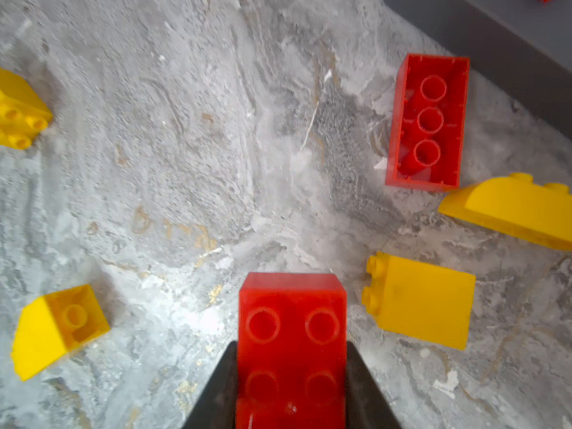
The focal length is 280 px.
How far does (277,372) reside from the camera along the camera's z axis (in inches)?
3.17

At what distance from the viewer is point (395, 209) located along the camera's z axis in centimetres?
16.0

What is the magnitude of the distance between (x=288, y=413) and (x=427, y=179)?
0.124 m

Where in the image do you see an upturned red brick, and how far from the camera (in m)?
(427, 122), 0.146 m

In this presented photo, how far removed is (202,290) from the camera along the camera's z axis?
6.77 inches

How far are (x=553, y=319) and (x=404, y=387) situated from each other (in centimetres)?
8.6

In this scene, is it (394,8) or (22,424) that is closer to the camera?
(394,8)

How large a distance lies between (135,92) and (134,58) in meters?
0.023

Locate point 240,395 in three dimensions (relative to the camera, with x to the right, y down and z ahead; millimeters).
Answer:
(-13, 47, 80)

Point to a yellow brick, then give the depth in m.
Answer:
(419, 299), 0.127 m

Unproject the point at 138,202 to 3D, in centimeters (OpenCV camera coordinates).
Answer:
(-9.5, -0.7, 17.9)

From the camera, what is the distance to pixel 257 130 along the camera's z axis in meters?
0.171

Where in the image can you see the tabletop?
(192, 149)

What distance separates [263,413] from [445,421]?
13.0 centimetres

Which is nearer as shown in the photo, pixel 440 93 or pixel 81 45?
pixel 440 93

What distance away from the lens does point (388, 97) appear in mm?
162

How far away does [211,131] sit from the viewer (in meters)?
0.175

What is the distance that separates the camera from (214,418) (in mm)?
66

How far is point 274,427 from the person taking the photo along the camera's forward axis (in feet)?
0.259
